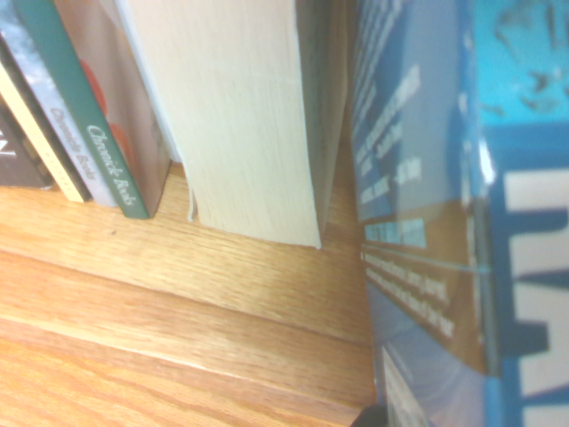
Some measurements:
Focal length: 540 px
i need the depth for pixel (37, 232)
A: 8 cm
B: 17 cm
B
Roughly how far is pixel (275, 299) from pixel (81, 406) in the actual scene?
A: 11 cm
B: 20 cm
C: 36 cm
C
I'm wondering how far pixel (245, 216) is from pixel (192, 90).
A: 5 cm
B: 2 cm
A
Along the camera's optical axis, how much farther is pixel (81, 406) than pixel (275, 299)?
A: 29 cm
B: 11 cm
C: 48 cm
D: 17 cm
A
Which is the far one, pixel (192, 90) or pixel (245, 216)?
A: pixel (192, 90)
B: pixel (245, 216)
B
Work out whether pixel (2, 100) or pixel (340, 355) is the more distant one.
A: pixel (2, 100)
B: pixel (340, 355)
B
